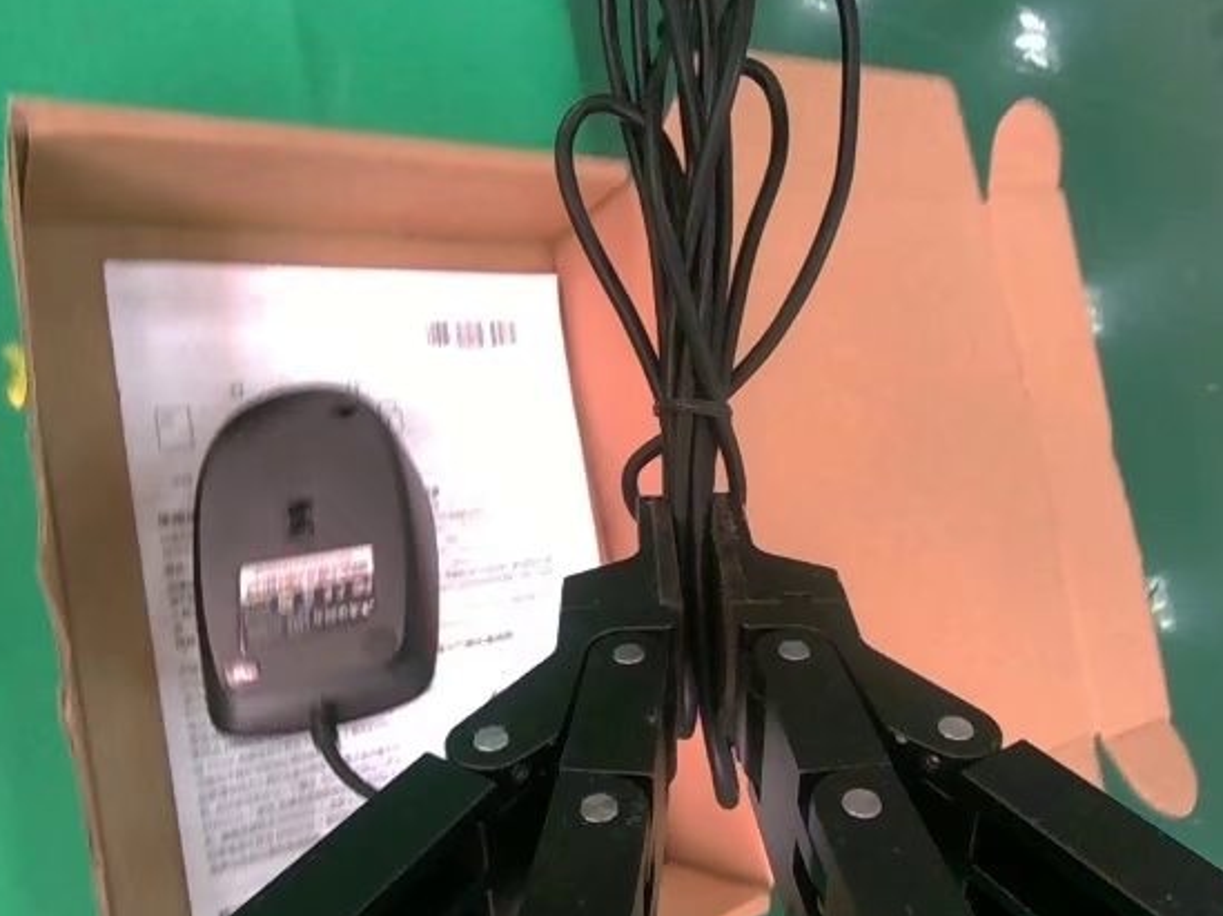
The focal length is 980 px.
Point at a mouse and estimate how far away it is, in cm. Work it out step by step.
Pixel: (312, 524)
Edge pixels: (301, 389), (327, 724)
Apparent span = √((327 − 301)² + (724 − 389)²) = 336 px
Physical span ≈ 9.1 cm
Distance = focal length × physical span / apparent span = 980 × 9.1 / 336 = 26.5 cm
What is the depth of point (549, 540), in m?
0.343
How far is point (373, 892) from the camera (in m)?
0.081
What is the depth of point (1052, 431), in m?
0.414
